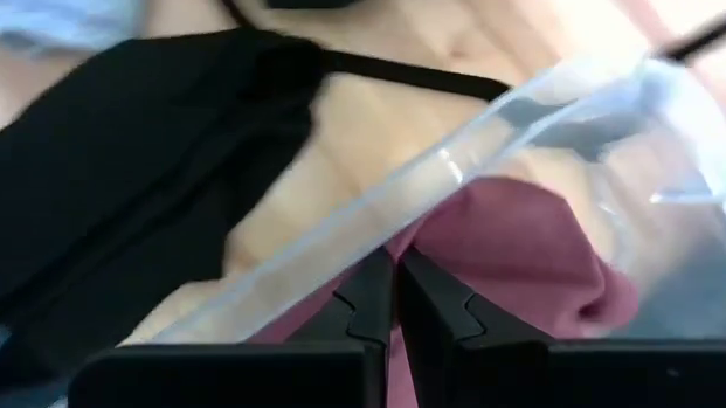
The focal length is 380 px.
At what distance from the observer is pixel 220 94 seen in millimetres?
199

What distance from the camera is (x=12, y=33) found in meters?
0.19

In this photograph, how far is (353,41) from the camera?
22.6cm

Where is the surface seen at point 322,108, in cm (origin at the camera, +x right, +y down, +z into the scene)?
(-2.4, -5.7, 22.7)

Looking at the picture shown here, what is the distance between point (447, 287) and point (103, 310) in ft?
0.68

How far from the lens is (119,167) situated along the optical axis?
0.20 meters

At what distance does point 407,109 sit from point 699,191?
20.9 centimetres

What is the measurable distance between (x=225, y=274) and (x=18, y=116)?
0.446 ft

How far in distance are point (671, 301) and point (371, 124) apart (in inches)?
9.36

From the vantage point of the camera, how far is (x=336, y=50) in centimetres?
22.5

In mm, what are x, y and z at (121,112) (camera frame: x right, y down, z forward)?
(-127, -48, 198)

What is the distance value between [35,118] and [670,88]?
14.85 inches

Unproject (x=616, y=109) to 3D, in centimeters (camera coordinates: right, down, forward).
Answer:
(16.4, -6.1, 24.2)

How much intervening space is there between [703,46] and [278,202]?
0.966 ft

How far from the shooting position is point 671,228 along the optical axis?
254 mm

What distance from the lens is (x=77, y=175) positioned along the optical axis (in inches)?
7.71

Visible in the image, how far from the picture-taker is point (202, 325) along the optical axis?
8.53 inches

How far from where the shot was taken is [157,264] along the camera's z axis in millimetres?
210
